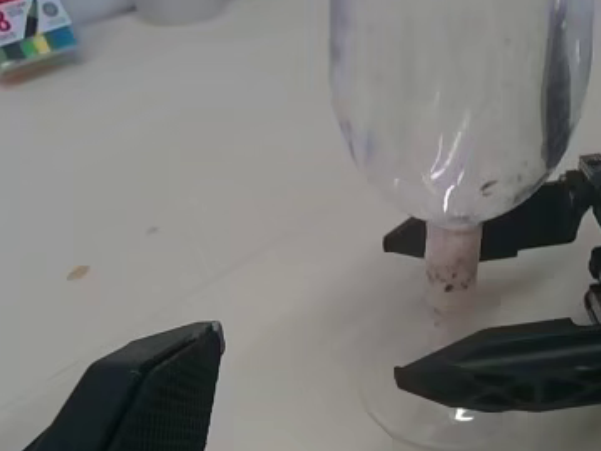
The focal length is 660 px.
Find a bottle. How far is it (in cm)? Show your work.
Location: (469, 121)
Edge pixels: (338, 117), (578, 117)
Apparent size = 578 - 338 = 240 px
Actual size ≈ 6.0 cm
Depth = focal length × actual size / apparent size = 660 × 6.0 / 240 = 16.5 cm
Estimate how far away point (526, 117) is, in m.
0.153
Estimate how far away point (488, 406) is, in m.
0.174
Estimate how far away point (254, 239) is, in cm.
33.2
